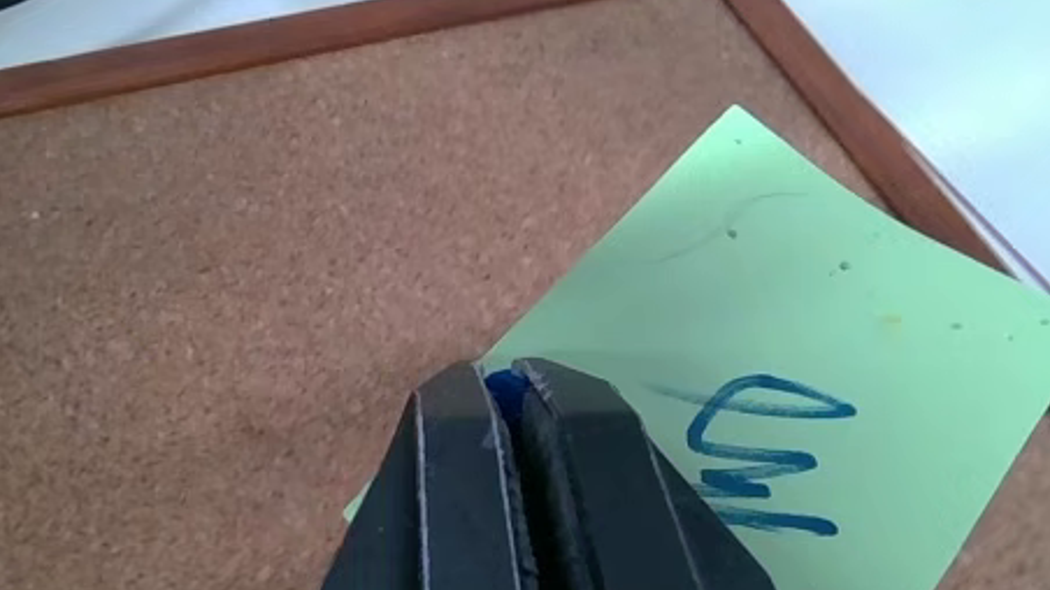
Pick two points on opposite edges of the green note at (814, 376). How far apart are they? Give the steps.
Physical size ≈ 6.3 cm
Edges: (639, 203), (971, 531)
Apparent size = √((971 − 639)² + (531 − 203)²) = 467 px
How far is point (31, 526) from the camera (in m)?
0.20
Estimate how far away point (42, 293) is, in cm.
22.8
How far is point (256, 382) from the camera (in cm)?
21.9
